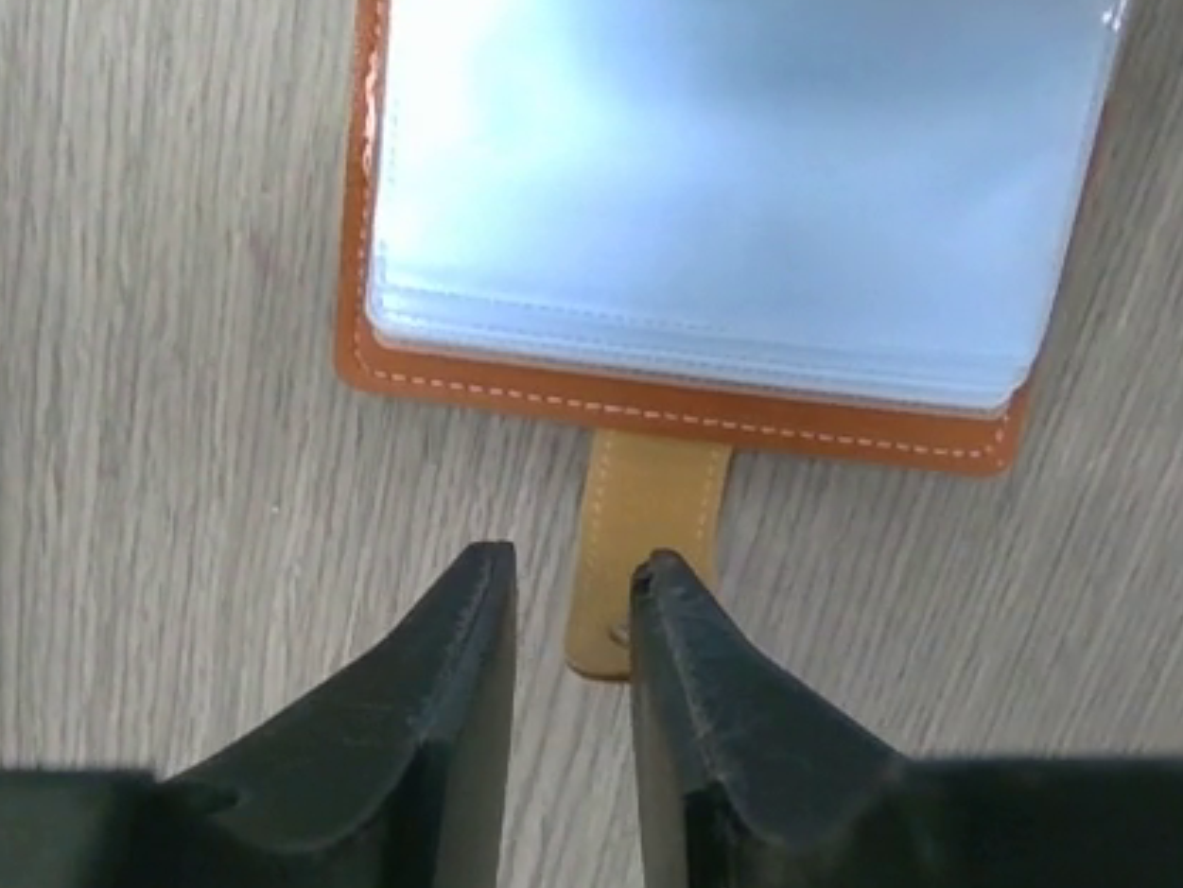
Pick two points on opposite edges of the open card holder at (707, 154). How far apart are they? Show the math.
Physical size ≈ 10.0 cm
Edges: (347, 177), (1060, 277)
Size in the image = √((1060 − 347)² + (277 − 177)²) = 720 px
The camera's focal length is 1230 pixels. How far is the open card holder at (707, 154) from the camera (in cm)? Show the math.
Distance = focal length × physical size / size in the image = 1230 × 10.0 / 720 = 17.1 cm
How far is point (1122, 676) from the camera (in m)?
0.209
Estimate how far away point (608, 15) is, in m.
0.157
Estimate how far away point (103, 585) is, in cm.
20.6
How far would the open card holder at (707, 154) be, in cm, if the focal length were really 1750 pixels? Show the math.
Distance = focal length × physical size / size in the image = 1750 × 10.0 / 720 = 24.3 cm
